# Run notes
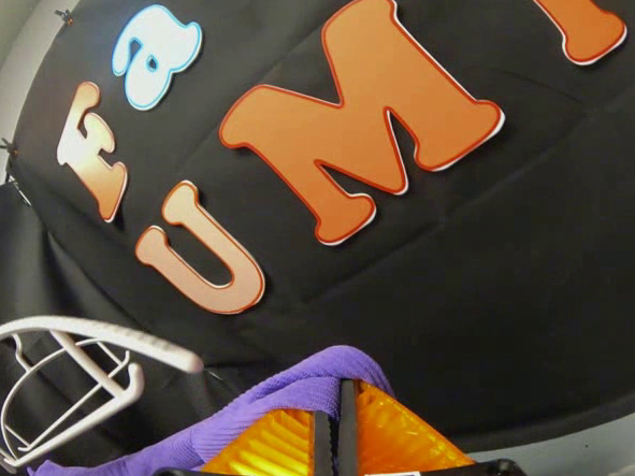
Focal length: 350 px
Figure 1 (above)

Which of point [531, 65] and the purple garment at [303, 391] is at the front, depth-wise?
the purple garment at [303, 391]
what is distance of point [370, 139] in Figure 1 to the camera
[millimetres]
493 millimeters
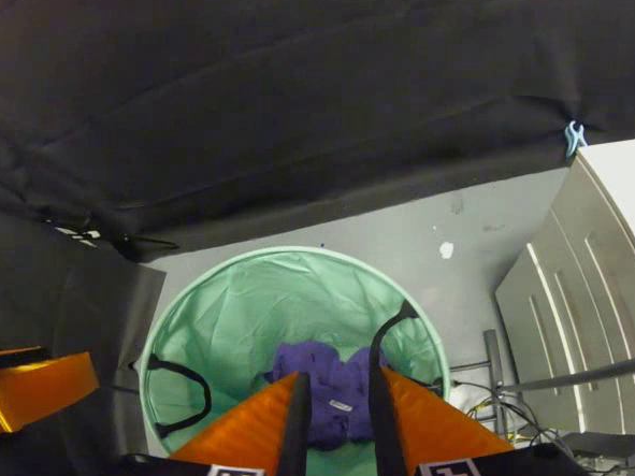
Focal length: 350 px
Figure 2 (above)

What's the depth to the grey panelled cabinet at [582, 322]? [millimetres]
372 millimeters
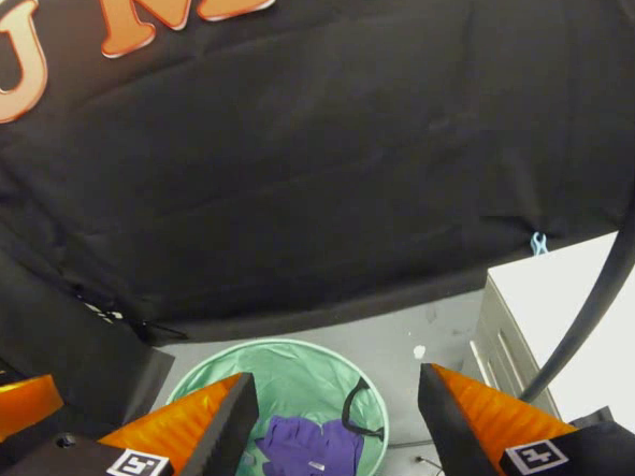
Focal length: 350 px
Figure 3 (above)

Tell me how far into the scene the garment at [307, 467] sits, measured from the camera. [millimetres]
595 millimeters
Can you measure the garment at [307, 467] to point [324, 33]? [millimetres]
1042 millimeters
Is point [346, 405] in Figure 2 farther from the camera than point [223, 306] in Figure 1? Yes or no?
no
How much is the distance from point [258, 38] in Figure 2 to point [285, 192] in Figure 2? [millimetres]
527 millimeters
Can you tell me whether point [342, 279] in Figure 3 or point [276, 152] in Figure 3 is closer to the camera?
point [276, 152] in Figure 3
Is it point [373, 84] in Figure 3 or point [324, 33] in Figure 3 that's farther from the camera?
point [373, 84] in Figure 3
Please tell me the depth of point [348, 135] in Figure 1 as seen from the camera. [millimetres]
499 millimeters
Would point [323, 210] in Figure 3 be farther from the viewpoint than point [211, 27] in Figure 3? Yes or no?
yes
